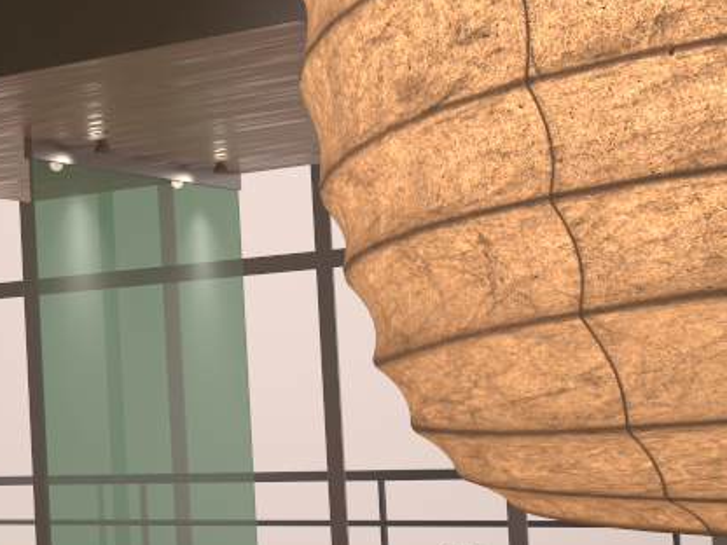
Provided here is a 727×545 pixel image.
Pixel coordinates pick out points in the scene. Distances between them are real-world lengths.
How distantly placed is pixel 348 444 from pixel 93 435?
3406mm

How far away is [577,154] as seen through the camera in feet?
1.10

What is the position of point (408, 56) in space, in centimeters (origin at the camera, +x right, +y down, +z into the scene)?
(1, -5, 37)

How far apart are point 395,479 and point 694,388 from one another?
26.2 feet

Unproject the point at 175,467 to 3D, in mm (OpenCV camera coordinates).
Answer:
(-679, 704, 5519)

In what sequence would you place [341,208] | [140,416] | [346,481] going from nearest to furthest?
1. [341,208]
2. [140,416]
3. [346,481]

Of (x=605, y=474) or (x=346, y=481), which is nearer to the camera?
(x=605, y=474)

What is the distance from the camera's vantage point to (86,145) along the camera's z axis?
5.15 m

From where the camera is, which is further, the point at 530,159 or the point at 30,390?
the point at 30,390

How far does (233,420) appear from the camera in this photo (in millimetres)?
5912

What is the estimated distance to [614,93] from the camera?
12.8 inches

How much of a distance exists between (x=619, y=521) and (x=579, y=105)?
4.4 inches

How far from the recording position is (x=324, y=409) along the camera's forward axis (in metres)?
8.44

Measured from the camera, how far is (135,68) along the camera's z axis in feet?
13.0

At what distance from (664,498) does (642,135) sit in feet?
0.28

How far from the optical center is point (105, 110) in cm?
452

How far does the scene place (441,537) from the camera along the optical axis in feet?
26.6

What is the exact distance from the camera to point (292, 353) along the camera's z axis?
28.0 feet

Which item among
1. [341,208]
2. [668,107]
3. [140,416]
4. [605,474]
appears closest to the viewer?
[668,107]

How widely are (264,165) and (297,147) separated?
0.41 metres

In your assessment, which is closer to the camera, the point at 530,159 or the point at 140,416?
the point at 530,159

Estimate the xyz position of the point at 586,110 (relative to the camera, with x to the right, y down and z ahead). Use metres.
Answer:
(0.05, -0.03, 0.33)

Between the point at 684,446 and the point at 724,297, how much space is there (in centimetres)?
4
